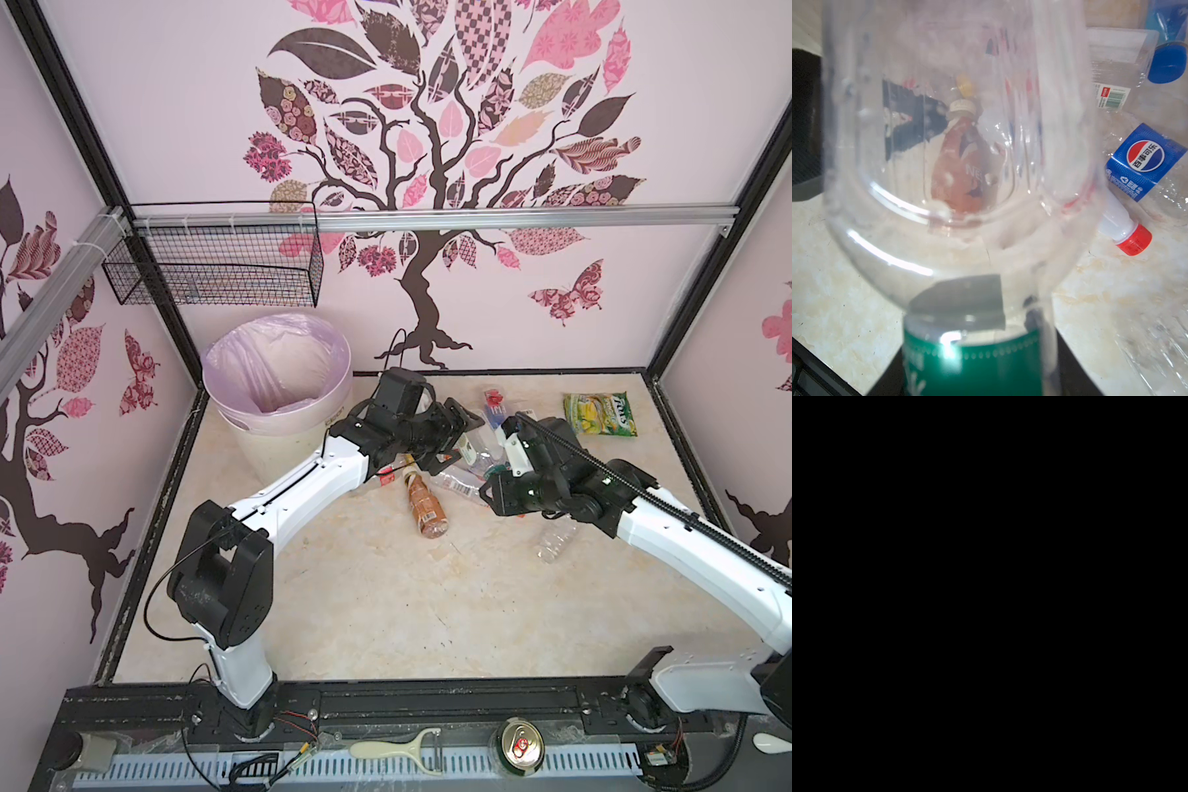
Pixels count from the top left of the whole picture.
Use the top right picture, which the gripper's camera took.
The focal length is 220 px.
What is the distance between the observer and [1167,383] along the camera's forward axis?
0.729 ft

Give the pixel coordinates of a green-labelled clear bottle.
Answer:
(949, 172)

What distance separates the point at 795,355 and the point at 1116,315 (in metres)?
0.47

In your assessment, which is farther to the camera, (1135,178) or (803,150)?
(1135,178)

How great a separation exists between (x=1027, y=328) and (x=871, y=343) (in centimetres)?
34.9

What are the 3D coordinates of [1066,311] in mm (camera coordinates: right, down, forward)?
(84, 116, 252)

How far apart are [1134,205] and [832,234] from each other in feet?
1.43

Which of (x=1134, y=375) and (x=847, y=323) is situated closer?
(x=1134, y=375)

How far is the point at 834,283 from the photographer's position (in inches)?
13.82

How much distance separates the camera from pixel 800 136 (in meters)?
0.09

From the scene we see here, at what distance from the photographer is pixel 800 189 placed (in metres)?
0.09

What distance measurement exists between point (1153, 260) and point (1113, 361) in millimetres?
104

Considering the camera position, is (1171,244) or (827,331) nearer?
(1171,244)

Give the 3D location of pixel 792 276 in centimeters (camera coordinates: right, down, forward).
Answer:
(-34.3, 12.6, 38.0)

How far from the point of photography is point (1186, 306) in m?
0.22

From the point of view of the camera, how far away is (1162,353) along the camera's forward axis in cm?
22.5

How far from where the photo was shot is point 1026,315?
79mm

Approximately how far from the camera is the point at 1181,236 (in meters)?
0.23
